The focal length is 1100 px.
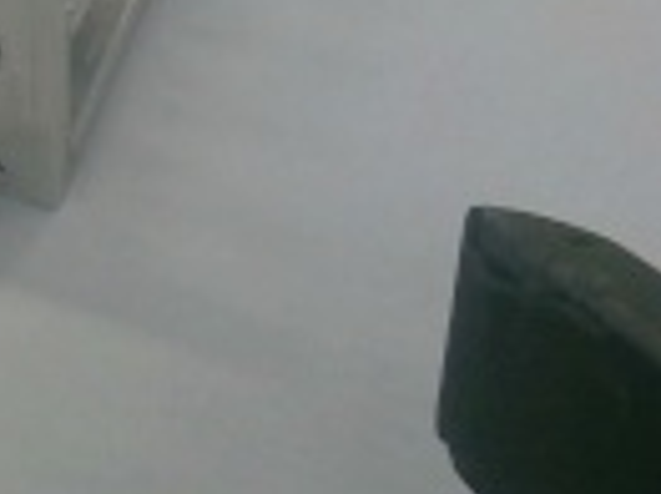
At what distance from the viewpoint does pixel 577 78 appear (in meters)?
0.249

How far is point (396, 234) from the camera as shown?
215mm

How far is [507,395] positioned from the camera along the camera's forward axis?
95mm

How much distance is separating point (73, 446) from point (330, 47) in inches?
4.25

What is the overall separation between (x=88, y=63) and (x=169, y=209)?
3.2 cm

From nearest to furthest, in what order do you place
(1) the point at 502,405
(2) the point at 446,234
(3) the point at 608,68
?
(1) the point at 502,405
(2) the point at 446,234
(3) the point at 608,68

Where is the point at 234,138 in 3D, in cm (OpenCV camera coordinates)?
(-1.9, -2.2, 22.2)

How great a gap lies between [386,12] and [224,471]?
0.117 m

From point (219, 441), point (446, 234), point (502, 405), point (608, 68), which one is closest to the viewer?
point (502, 405)

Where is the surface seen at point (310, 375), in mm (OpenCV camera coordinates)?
(-4, 22, 192)

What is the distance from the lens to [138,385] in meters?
0.184

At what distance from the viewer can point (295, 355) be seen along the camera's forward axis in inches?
7.64

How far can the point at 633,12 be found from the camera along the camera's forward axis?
10.39 inches

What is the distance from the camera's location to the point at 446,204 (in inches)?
8.72

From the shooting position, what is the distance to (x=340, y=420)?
0.188 metres

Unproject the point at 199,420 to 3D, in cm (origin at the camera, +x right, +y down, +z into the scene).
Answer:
(-2.2, 2.9, 18.3)

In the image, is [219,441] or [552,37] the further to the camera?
[552,37]

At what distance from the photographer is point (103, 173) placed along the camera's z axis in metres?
0.211

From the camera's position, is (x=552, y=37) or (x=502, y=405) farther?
(x=552, y=37)

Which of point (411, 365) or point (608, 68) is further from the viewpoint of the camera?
point (608, 68)
